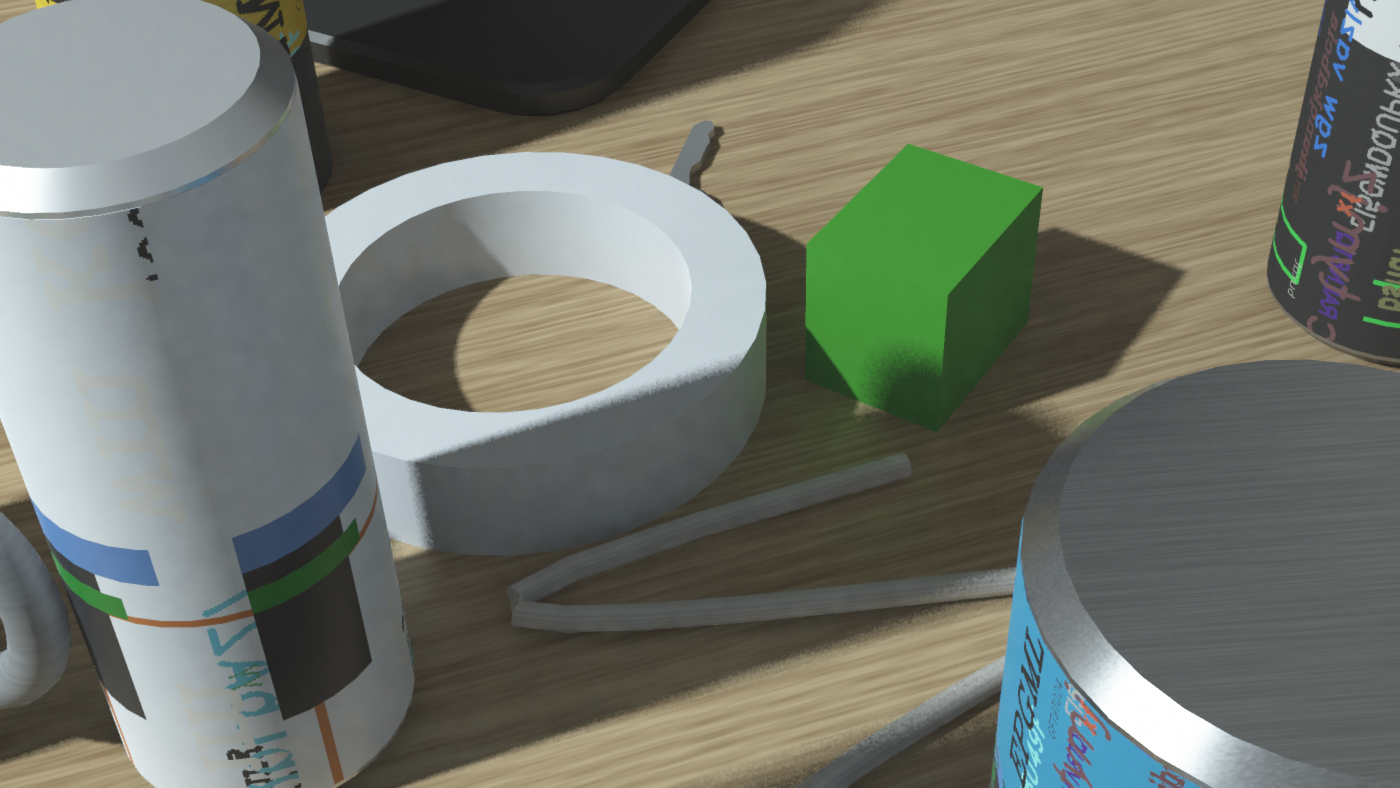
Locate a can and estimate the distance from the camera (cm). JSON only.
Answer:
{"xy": [193, 396], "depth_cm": 25.4}

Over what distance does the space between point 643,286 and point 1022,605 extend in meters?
0.22

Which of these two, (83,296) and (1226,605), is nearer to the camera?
(1226,605)

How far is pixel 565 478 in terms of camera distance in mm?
352

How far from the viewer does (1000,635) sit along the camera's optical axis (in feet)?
1.13

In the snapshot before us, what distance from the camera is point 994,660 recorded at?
340 mm

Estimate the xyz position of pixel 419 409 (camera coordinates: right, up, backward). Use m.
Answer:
(-0.055, -0.003, -0.361)

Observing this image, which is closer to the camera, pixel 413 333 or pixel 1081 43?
pixel 413 333

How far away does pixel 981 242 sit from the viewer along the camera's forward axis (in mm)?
375

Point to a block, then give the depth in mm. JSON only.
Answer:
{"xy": [920, 284], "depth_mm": 365}

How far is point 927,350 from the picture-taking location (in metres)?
0.38

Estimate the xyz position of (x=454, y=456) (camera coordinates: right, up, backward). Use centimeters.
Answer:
(-4.7, -1.2, -35.0)

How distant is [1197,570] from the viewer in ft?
0.68

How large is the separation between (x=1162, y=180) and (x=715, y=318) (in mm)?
139

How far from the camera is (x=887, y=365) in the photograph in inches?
15.11

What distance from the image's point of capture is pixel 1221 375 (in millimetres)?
231

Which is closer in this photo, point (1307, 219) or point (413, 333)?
point (1307, 219)

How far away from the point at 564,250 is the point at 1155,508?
234 mm

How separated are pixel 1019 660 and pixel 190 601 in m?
0.13
